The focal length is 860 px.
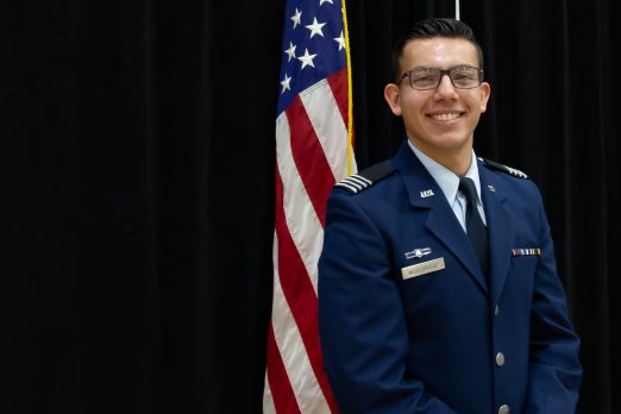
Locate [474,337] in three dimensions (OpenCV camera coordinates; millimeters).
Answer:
(300, 236, 1578)

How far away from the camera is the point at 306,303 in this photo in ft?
6.79

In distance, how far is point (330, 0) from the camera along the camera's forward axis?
205 cm

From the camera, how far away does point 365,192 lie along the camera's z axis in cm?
160

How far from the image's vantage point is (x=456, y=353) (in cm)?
157

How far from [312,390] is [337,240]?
62 centimetres

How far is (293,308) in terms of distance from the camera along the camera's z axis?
6.78ft

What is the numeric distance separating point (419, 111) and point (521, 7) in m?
1.04

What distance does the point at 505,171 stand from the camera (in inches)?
72.5

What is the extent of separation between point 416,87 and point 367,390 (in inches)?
22.0

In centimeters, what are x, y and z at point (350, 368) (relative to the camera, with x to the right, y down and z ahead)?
(7, 27, 149)

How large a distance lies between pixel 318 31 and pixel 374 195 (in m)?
0.61

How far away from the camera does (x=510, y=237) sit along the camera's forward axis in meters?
1.64

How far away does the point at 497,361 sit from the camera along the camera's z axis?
5.18ft

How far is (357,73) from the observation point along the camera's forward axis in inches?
89.4

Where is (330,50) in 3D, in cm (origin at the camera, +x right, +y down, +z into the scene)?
(5, -38, 205)

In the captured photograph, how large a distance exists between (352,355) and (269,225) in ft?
2.45
